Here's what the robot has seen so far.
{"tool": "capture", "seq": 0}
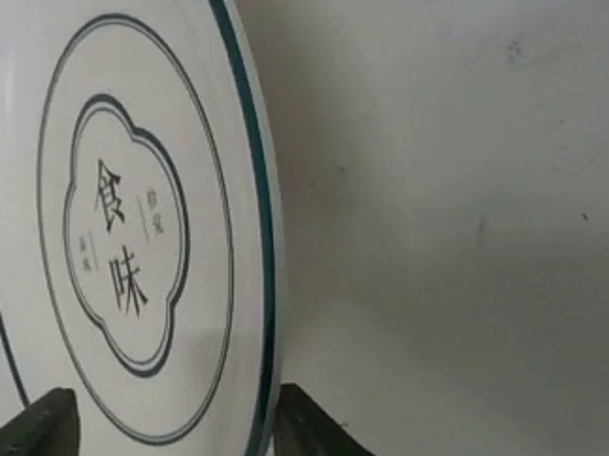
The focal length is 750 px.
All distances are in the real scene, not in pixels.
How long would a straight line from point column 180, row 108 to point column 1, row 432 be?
8.8 cm
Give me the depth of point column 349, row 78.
15.5 cm
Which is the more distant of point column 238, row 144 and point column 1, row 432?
Point column 238, row 144
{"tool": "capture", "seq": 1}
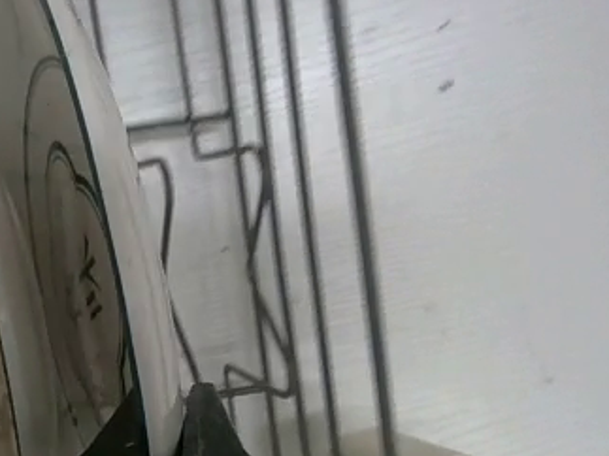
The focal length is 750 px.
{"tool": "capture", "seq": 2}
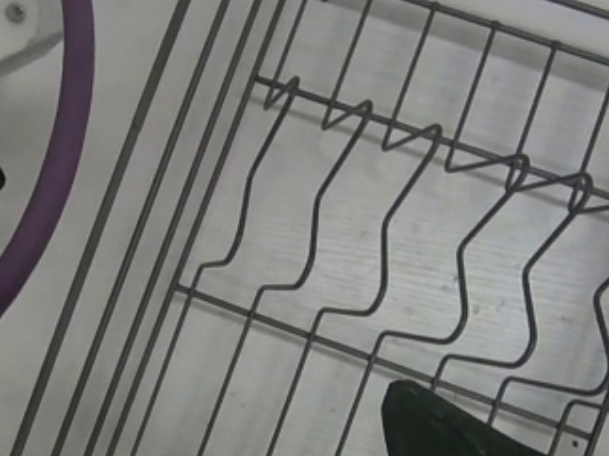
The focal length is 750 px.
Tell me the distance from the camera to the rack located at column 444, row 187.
38.6 cm
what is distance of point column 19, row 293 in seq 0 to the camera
25.3 cm
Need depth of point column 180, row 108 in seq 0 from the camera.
17.1 cm
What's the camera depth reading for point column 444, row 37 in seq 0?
13.9 cm
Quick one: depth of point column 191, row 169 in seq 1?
30.9 cm
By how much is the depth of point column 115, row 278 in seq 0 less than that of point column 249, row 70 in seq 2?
18.3 cm
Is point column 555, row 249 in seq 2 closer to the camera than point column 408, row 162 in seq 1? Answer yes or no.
No
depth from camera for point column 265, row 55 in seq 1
31.5 cm
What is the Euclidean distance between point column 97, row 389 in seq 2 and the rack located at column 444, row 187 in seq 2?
20.1 cm
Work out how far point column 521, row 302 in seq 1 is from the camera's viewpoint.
34.8 cm
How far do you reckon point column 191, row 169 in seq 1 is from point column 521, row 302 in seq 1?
15.9 cm
